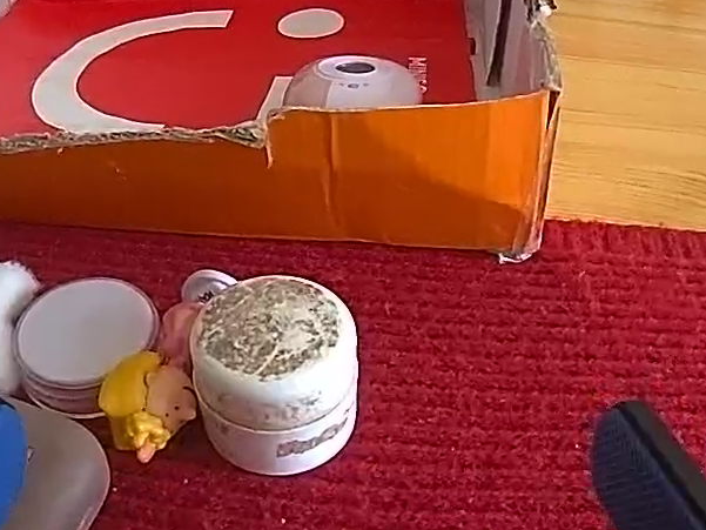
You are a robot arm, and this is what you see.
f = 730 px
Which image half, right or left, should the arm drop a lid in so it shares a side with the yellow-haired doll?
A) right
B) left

B

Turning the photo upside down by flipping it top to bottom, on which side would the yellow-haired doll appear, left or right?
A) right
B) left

B

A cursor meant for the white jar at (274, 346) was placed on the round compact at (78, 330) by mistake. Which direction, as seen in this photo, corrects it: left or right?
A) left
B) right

B

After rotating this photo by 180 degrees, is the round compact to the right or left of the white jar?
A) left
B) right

B

